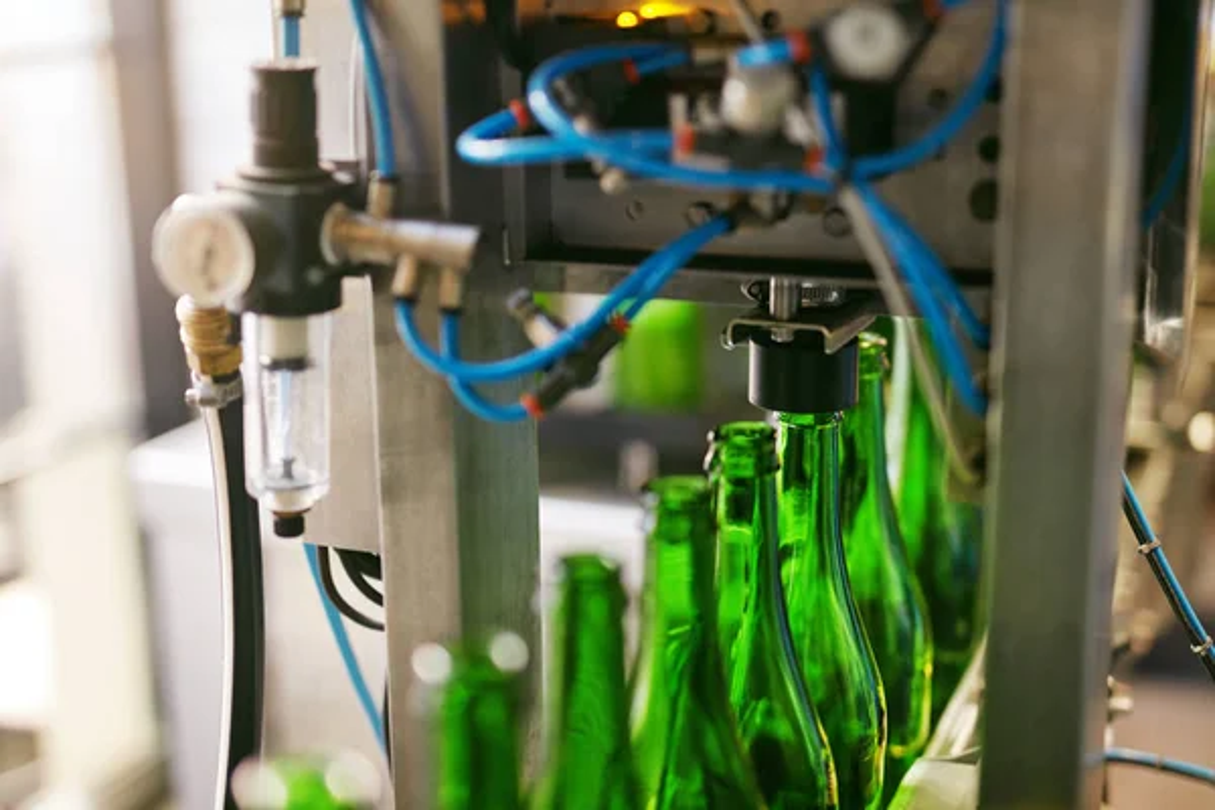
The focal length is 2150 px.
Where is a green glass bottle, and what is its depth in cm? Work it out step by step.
Position in the image: (885, 570)
Edges: (861, 335), (898, 784)
Size in pixels = sqrt((898 - 861)^2 + (784 - 335)^2) = 451 px
Physical size: about 24.0 cm
Distance from the camera = focal length * physical size / size in pixels = 2150 * 24.0 / 451 = 114.4 cm
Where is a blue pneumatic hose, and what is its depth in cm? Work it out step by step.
Position in the image: (572, 335)
Edges: (434, 371), (730, 229)
Size in pixels = sqrt((730 - 434)^2 + (371 - 229)^2) = 328 px
Physical size: about 12.8 cm
Distance from the camera = focal length * physical size / size in pixels = 2150 * 12.8 / 328 = 83.9 cm
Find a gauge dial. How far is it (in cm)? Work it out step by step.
Position in the image: (203, 252)
Edges: (169, 209), (237, 294)
Size in pixels = sqrt((237 - 169)^2 + (294 - 209)^2) = 109 px
Physical size: about 4.3 cm
Distance from the camera = focal length * physical size / size in pixels = 2150 * 4.3 / 109 = 84.8 cm
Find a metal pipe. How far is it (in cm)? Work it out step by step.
Position in the image: (395, 239)
Edges: (322, 233), (476, 246)
Size in pixels = sqrt((476 - 322)^2 + (246 - 233)^2) = 155 px
Physical size: about 6.1 cm
Distance from the camera = focal length * physical size / size in pixels = 2150 * 6.1 / 155 = 84.6 cm
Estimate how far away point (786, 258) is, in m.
0.885
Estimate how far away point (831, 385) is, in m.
0.940
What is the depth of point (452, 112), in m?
0.881
